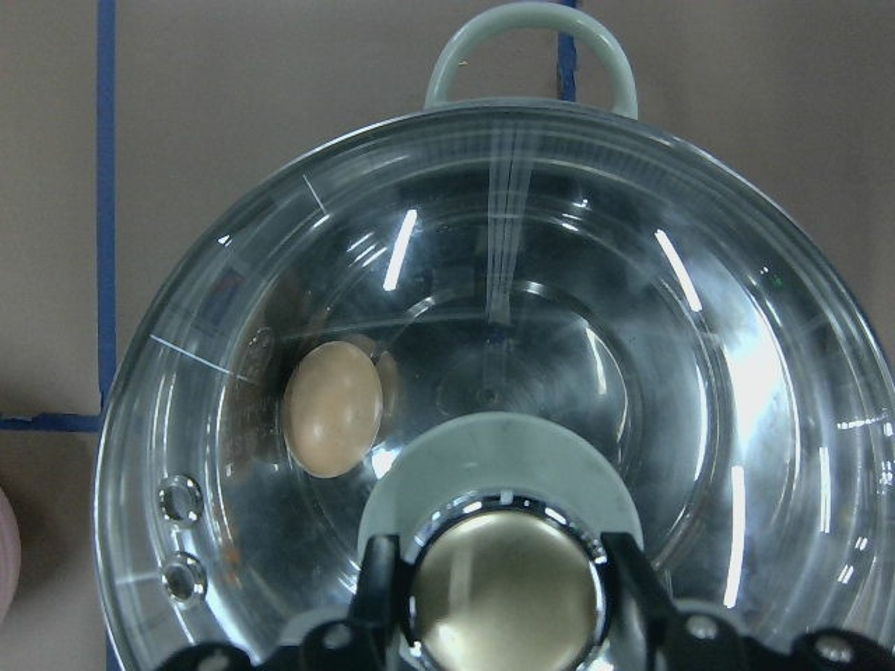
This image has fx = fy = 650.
**Need the left-right offset of the pink bowl at <10, 551> wrt the fingertips. Measure in centimeters. Tell me briefly.**
Estimate: 23.0 cm to the left.

**How far does the pink bowl at <10, 551> lie from the point of view of this shot, in centimeters? Tell me briefly.**
31.7 cm.

